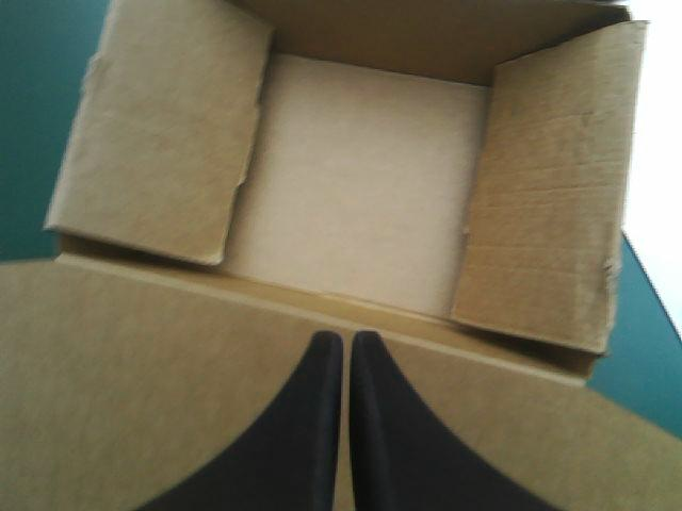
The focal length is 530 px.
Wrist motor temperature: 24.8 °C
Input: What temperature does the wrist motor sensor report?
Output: 24.8 °C
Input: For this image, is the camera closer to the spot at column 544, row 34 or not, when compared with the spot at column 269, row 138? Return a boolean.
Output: True
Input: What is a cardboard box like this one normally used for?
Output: Storing, packing or shipping things
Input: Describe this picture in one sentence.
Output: An open, empty cardboard box sits on a dark teal surface, with the dark fingers of a gripper reaching in from the bottom of the view.
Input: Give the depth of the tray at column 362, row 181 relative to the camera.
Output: Roughly 0.384 meters from the viewpoint.
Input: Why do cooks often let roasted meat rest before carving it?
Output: Resting helps the meat hold on to its juices when it is cut.
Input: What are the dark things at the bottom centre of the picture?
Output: They are the two fingers of the gripper.
